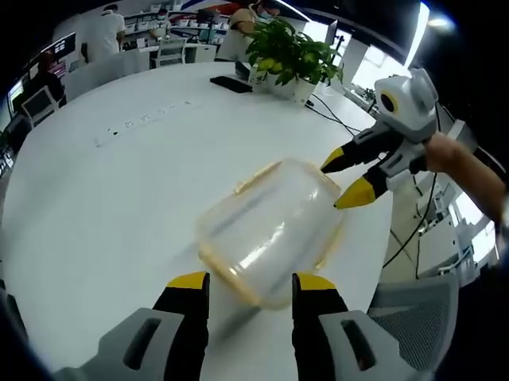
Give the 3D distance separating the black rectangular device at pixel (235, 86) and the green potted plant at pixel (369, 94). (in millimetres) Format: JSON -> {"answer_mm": 3576}
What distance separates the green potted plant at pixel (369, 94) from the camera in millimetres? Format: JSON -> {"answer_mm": 2392}
